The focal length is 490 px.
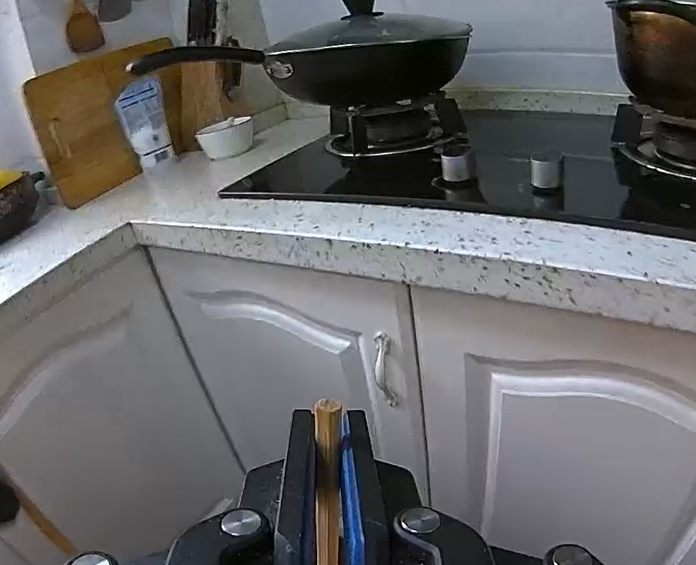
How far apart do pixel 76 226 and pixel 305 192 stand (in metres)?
0.418

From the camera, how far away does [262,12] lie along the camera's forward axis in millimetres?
1012

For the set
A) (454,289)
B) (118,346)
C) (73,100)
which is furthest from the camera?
(73,100)

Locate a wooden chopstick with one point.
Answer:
(326, 564)

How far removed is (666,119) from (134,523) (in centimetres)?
103.5

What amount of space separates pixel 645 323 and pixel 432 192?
0.252 metres

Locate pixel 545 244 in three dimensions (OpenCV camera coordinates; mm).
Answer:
(168, -33, 388)

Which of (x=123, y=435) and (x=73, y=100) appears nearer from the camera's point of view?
(x=123, y=435)

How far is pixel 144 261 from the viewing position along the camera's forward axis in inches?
28.24

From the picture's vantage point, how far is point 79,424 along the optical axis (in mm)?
647

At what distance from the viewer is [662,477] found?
0.414m

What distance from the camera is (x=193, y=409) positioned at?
85.1cm

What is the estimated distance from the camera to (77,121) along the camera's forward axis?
0.811 meters

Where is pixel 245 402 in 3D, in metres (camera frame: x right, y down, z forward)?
(-0.174, 0.206, 0.802)

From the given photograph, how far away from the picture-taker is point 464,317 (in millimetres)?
463

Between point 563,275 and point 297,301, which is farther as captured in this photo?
point 297,301

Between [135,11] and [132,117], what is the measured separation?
0.291 meters

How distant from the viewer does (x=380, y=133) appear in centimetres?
69.0
